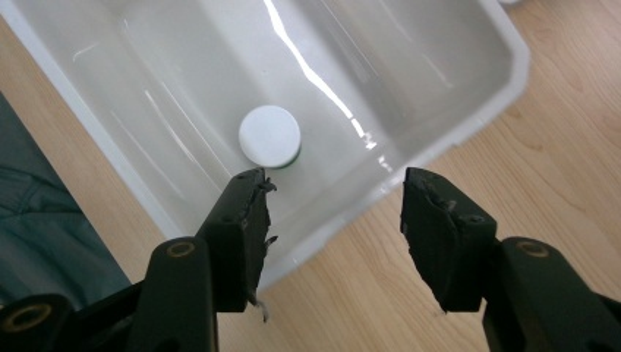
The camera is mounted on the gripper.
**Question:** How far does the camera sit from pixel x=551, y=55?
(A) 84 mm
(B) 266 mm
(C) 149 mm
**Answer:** (B) 266 mm

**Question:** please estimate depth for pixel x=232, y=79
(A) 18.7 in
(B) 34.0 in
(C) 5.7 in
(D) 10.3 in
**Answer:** (D) 10.3 in

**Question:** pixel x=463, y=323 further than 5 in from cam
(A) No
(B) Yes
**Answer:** (B) Yes

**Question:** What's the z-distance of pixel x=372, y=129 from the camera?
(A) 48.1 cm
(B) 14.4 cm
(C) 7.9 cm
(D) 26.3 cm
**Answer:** (D) 26.3 cm

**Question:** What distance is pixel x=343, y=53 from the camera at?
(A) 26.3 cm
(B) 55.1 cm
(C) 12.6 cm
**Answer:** (A) 26.3 cm

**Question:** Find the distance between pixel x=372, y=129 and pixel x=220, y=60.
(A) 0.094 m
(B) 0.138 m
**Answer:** (B) 0.138 m

